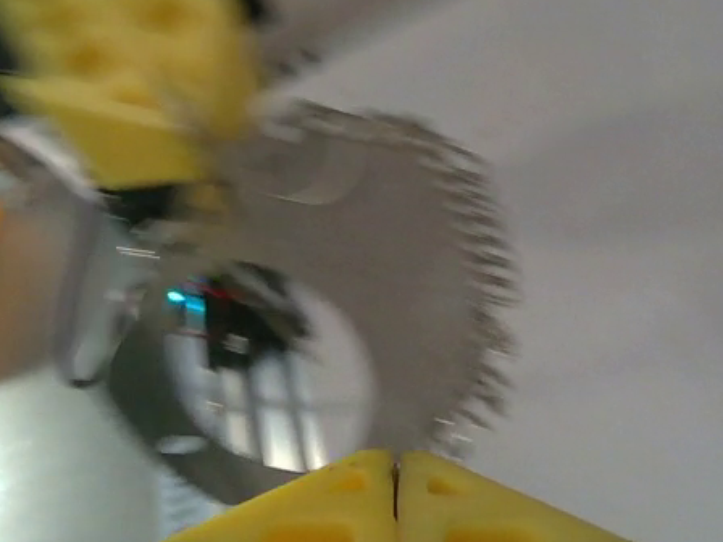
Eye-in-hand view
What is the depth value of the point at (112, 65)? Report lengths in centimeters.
Close to 13.9 centimeters.
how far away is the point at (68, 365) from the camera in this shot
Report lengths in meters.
The depth is 0.568 meters.
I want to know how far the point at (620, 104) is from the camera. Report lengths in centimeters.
Approximately 48.3 centimeters.
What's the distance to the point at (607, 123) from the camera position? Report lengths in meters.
0.478 meters, roughly.
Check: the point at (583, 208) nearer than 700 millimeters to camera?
yes
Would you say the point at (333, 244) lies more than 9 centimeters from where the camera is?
yes
